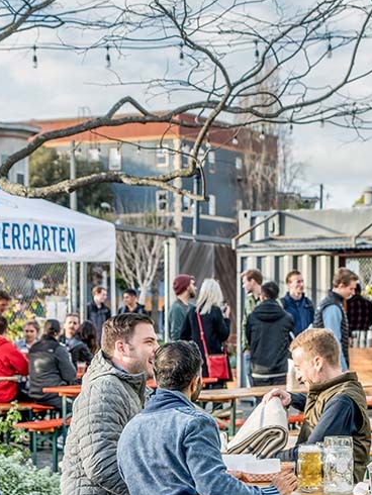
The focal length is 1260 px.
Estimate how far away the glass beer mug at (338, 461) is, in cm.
521.1
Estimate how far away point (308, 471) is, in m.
5.25
